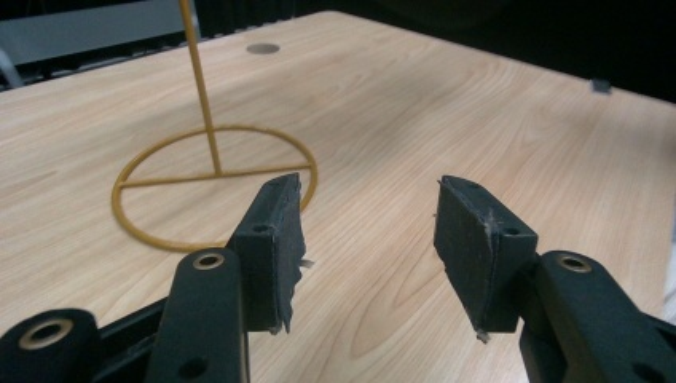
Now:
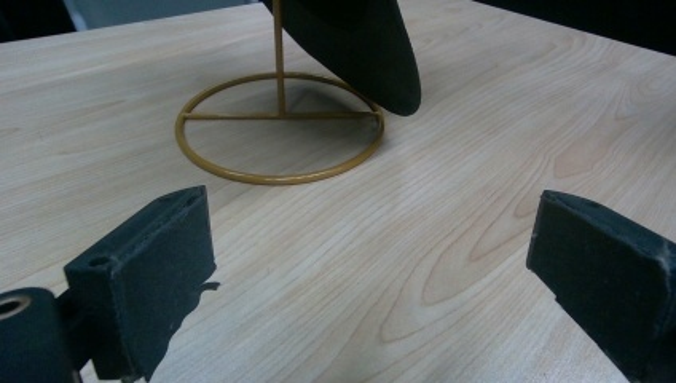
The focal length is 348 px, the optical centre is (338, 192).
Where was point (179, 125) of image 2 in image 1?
[115, 195]
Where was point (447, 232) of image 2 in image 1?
[374, 280]
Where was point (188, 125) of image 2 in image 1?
[125, 194]
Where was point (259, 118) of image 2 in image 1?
[196, 179]
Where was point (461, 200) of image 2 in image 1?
[387, 245]
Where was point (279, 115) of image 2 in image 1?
[215, 174]
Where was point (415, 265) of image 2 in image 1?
[345, 318]
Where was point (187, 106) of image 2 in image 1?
[123, 172]
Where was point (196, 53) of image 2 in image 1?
[130, 109]
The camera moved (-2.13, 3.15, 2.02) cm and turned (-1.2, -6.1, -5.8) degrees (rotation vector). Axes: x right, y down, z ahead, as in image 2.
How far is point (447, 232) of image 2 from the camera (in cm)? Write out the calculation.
Same point in image 1: (374, 280)
Lens distortion: small
Corrected for the turn = (374, 280) rotated by (1.2, 6.1, 5.8) degrees = (403, 279)
Disparity in y = 279 − 232 = 47 px
Pixels from centre = 279 − 192 = 87 px
Depth = (focal length × move down − pixels from centre × move ahead) / disparity = (348 × 3.15 − 87 × 2.02) / 47 = (1096.2 − 175.74) / 47 = 920.46 / 47 = 19.6 cm
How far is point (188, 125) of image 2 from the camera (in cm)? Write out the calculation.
Same point in image 1: (125, 194)
Lens distortion: small
Corrected for the turn = (125, 194) rotated by (1.2, 6.1, 5.8) degrees = (174, 168)
Disparity in y = 168 − 125 = 43 px
Pixels from centre = 168 − 192 = -24 px
Depth = (focal length × move down − pixels from centre × move ahead) / disparity = (348 × 3.15 − (-24) × 2.02) / 43 = (1096.2 − (-48.48)) / 43 = 1144.68 / 43 = 26.6 cm
